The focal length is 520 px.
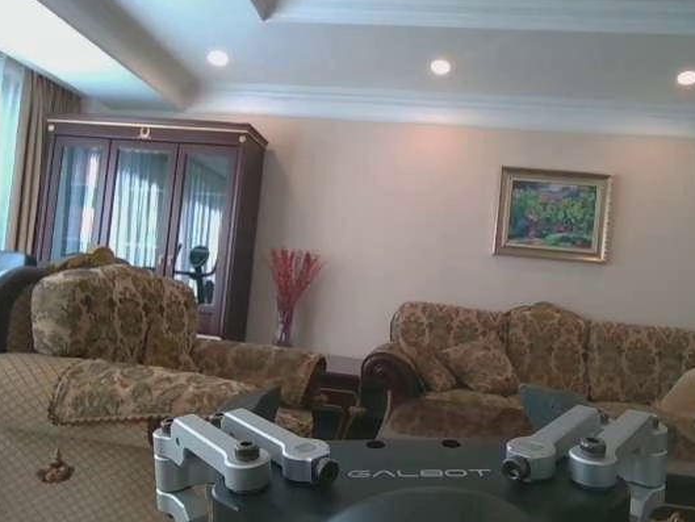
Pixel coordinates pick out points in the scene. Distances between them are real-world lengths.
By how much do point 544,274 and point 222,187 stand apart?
2.328 meters

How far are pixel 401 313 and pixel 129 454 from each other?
214.8cm

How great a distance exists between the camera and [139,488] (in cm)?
158.9

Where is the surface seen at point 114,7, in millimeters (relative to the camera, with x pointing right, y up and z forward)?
(-1341, 1466, 3094)

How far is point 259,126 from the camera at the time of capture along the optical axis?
13.240ft

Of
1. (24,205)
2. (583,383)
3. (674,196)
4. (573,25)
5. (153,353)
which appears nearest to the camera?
(153,353)

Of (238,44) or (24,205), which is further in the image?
(24,205)

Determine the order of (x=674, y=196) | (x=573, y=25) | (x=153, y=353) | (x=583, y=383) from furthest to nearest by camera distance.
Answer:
1. (x=674, y=196)
2. (x=583, y=383)
3. (x=573, y=25)
4. (x=153, y=353)

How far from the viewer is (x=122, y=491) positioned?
62.70 inches

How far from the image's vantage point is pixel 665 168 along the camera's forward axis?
11.525 ft

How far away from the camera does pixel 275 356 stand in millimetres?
2395

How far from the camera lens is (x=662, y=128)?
3.539 m

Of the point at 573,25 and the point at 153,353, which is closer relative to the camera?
the point at 153,353

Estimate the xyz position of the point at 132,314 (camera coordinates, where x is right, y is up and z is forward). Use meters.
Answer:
(-0.802, -0.203, 1.967)

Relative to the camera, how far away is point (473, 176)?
12.241 ft

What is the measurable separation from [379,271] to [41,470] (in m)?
2.619

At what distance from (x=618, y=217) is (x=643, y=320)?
0.734 m

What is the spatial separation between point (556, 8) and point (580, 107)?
3.619 feet

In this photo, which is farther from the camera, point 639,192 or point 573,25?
point 639,192

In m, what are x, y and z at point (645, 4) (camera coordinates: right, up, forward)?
(1.557, 1.339, 2.638)

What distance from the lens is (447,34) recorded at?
115.89 inches

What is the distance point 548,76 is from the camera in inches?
130.78

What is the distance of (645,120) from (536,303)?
1.517 metres
